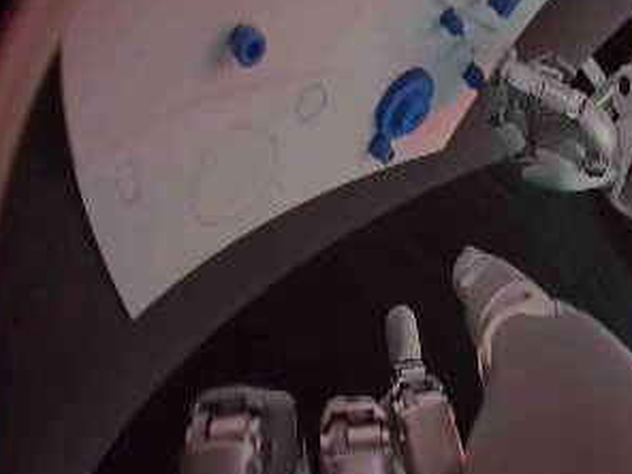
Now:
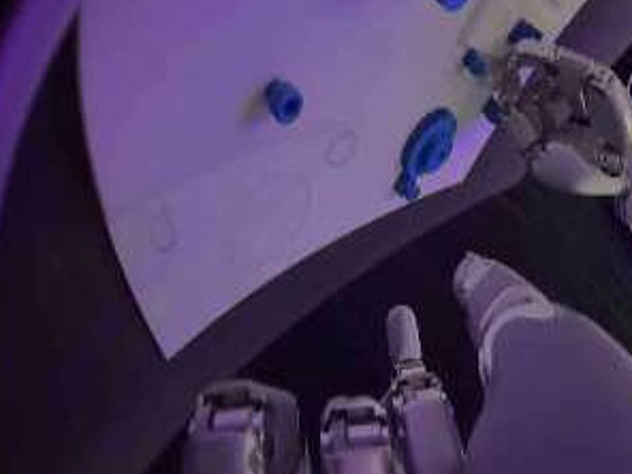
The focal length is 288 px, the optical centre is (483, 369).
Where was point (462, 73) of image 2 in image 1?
[439, 33]
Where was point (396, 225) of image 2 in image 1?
[370, 189]
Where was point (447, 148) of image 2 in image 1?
[423, 111]
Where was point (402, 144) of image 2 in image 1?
[375, 103]
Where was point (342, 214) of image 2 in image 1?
[313, 173]
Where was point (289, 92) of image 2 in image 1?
[253, 35]
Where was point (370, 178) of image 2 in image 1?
[341, 137]
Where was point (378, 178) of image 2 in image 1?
[351, 138]
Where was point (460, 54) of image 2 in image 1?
[437, 12]
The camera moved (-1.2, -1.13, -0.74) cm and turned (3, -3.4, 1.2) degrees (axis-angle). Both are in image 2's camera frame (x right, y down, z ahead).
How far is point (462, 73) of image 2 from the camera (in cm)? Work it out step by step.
Same point in image 1: (439, 33)
Lens distortion: too large to triangulate
Estimated depth ~ 19.3 cm
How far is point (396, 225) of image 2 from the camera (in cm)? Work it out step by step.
Same point in image 1: (370, 189)
Lens distortion: too large to triangulate
Estimated depth ~ 34.6 cm
